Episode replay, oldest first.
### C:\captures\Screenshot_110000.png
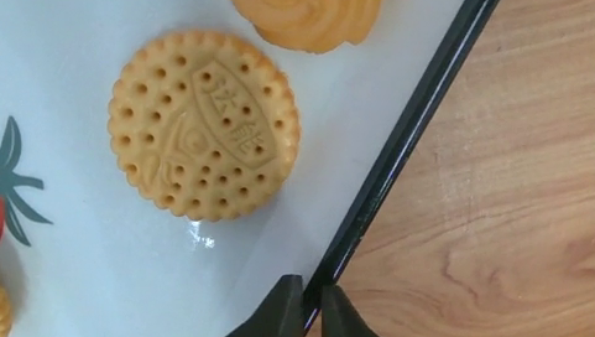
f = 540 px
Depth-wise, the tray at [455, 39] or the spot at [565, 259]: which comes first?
tray at [455, 39]
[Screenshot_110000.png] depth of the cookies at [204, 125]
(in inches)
5.3
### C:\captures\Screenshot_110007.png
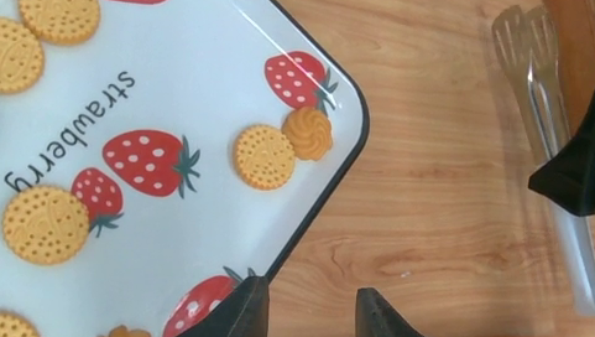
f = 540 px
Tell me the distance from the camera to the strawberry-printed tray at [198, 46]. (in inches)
15.9
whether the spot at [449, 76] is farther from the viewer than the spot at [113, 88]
Yes.
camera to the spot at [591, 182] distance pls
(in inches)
15.8
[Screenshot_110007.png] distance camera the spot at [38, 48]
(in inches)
13.7
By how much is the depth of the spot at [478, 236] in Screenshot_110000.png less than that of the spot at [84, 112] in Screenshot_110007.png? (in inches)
7.7
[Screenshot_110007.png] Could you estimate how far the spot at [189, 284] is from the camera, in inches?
14.2
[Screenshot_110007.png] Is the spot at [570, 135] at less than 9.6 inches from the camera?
No.
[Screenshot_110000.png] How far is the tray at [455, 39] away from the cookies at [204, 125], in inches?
2.6
